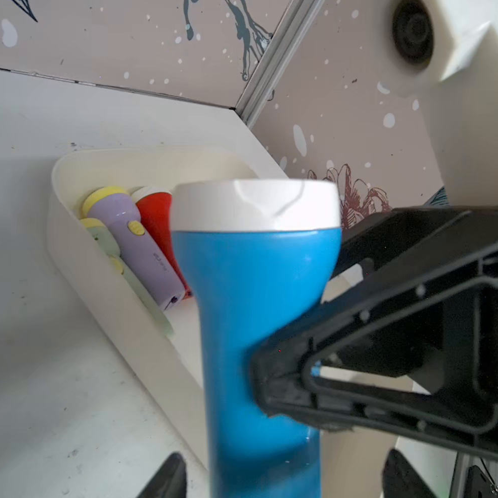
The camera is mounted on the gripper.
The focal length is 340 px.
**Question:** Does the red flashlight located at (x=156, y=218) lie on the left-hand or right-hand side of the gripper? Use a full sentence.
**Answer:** To reach the red flashlight located at (x=156, y=218), the hand has to go left.

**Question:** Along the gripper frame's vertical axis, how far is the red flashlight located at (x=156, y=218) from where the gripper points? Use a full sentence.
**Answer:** The up/down move of the end effector in its own frame that lines it up with the red flashlight located at (x=156, y=218) is 1.0 in down.

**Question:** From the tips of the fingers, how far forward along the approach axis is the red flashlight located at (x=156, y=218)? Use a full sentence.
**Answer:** Ignoring sideways offset, the red flashlight located at (x=156, y=218) is ahead of the fingertips along the gripper's pointing direction by 10.8 in.

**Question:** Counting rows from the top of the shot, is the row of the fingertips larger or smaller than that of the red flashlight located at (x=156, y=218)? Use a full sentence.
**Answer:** The row number is larger for the fingertips.

